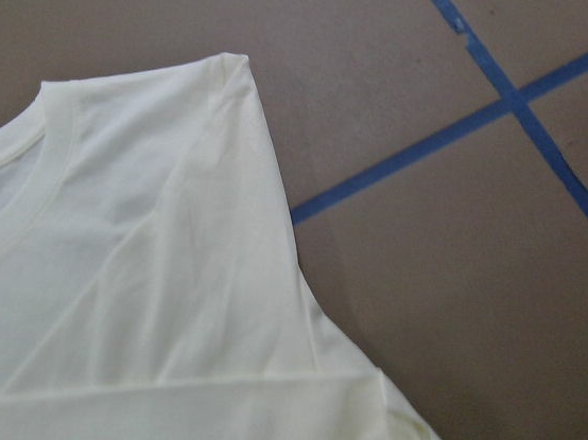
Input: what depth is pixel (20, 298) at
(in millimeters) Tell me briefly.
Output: Pixel (20, 298) appears at a camera distance of 302 mm.
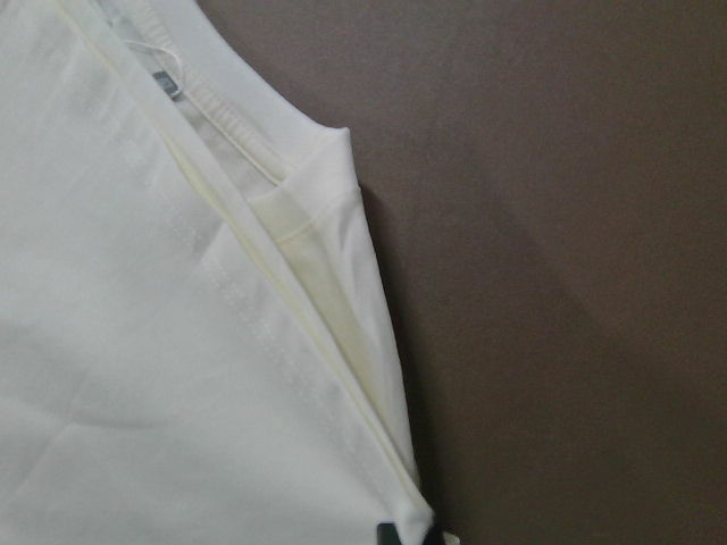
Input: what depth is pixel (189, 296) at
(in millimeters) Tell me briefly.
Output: Pixel (189, 296) appears at a camera distance of 230 mm.
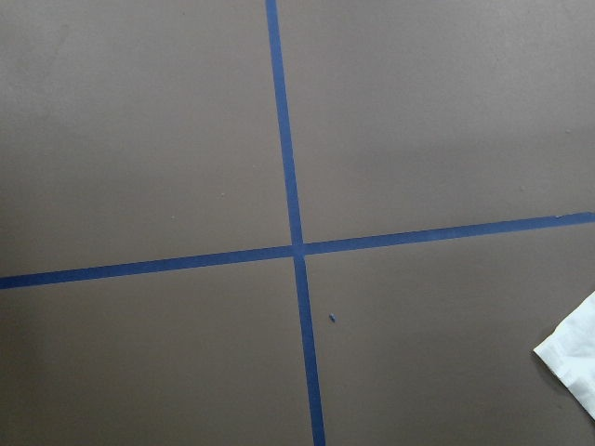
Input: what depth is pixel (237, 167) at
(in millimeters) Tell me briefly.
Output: Pixel (237, 167) appears at a camera distance of 387 mm.
